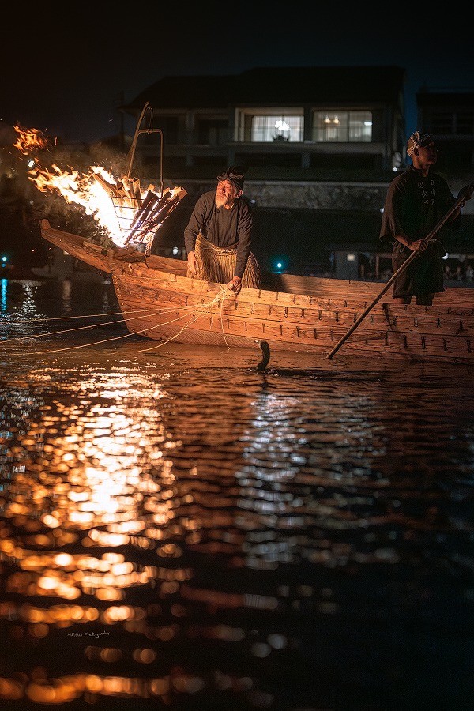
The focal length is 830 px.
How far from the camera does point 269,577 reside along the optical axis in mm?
3287

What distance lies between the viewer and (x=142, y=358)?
36.9ft

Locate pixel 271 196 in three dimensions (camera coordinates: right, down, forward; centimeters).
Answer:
(164, -758, 3956)

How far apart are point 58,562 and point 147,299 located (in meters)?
9.39

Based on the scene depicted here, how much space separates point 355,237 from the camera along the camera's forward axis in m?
37.0

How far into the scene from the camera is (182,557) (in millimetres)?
3496

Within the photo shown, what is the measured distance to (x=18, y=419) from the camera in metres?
6.61

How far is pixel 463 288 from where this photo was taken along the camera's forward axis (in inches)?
432

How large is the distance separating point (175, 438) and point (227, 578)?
2794 millimetres

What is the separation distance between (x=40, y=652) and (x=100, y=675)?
24 cm

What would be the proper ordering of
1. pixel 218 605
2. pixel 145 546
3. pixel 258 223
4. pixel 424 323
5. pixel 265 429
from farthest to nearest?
1. pixel 258 223
2. pixel 424 323
3. pixel 265 429
4. pixel 145 546
5. pixel 218 605

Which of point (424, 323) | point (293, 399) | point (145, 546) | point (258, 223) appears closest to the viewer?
point (145, 546)

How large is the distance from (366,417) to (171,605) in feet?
13.7

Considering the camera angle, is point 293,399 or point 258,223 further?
point 258,223

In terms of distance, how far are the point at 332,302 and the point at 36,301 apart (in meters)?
14.5

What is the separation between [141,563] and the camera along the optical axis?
3.41m

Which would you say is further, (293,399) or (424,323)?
(424,323)

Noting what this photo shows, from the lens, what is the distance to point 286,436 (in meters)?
6.09

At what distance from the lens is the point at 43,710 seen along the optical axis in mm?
2369

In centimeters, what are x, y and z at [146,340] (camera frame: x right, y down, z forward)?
(-152, -25, 1397)

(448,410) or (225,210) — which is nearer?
(448,410)

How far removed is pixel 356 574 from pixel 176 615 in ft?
2.64

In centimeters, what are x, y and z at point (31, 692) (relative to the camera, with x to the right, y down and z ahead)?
(-60, 99, 245)
